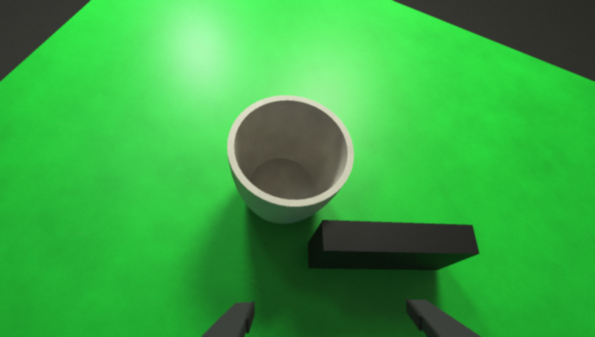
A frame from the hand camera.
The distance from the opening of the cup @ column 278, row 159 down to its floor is 0.067 metres.
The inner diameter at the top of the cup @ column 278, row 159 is 0.075 metres.
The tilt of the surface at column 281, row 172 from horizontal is 0°.
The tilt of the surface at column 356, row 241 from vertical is 90°.
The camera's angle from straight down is 28°.
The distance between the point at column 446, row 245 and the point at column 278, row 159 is 0.146 metres.
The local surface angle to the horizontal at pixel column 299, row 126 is 83°.
